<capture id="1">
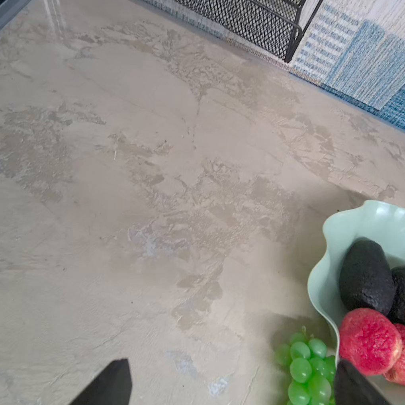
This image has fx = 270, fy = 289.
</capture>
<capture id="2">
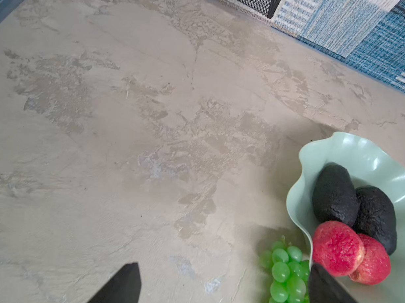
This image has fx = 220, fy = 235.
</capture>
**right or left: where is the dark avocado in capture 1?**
right

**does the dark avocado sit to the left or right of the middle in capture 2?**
right

